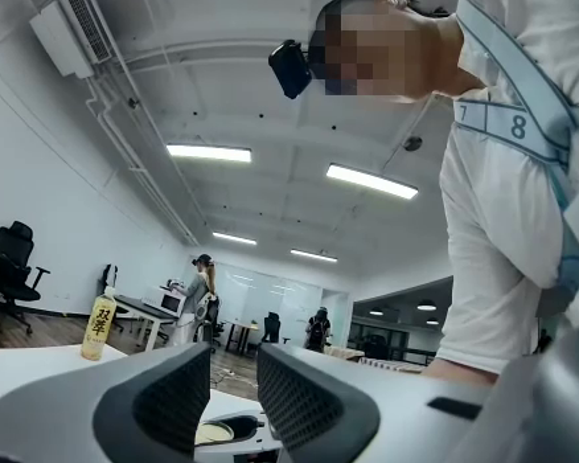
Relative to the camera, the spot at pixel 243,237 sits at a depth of 5.53 metres.
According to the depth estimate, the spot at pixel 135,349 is 2.07 metres from the camera.
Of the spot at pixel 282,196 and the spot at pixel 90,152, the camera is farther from the spot at pixel 282,196.
